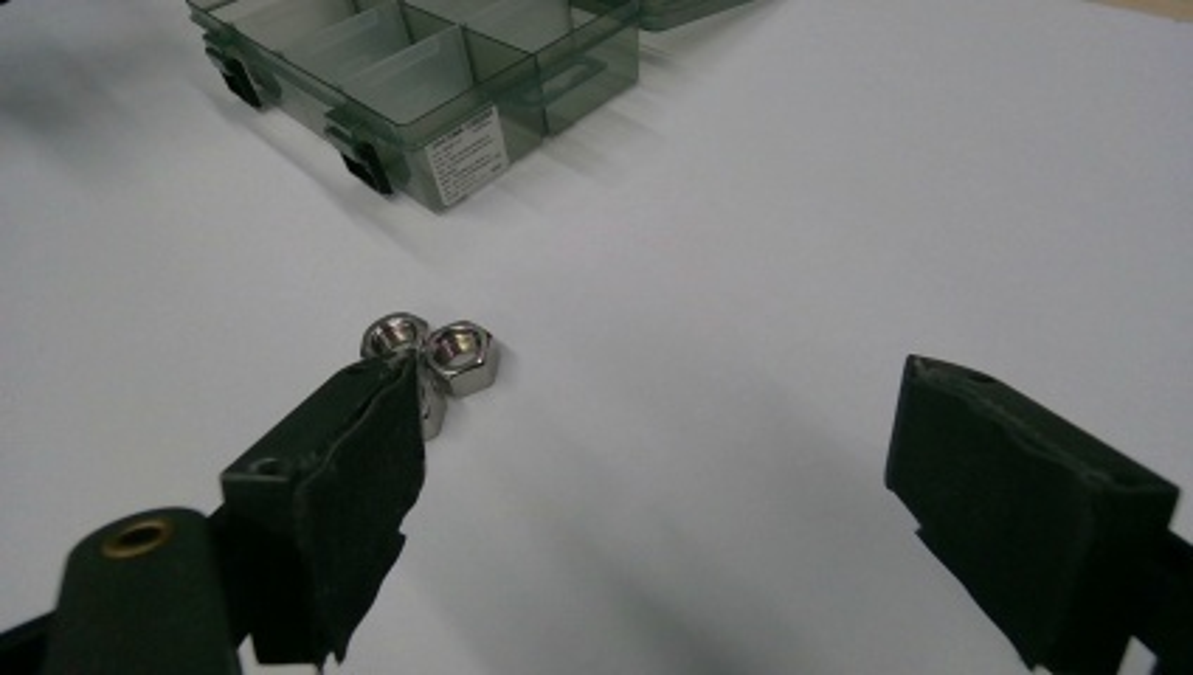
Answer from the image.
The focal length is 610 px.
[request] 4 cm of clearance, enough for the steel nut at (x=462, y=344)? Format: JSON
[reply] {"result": true}
